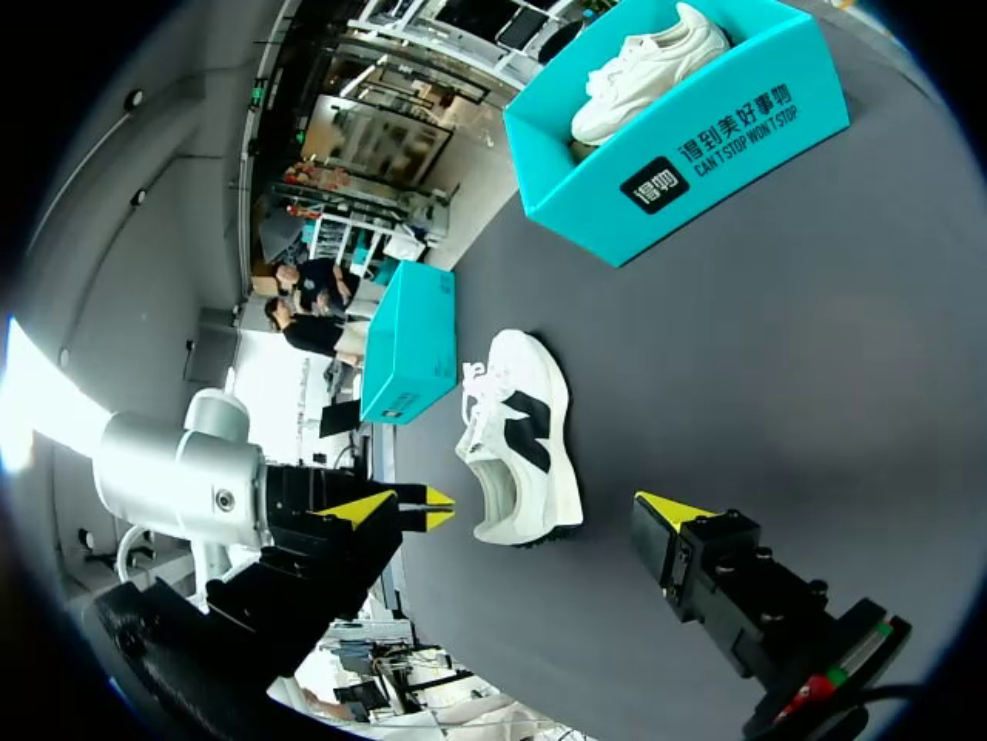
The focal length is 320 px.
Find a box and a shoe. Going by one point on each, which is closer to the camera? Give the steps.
Box: at (409, 374), depth ≈ 61.8 cm
Shoe: at (512, 446), depth ≈ 35.6 cm
Depths: 35.6 < 61.8
Closer: shoe
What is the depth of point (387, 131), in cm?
376.2
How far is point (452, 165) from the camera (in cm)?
358.3
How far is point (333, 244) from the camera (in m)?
3.02
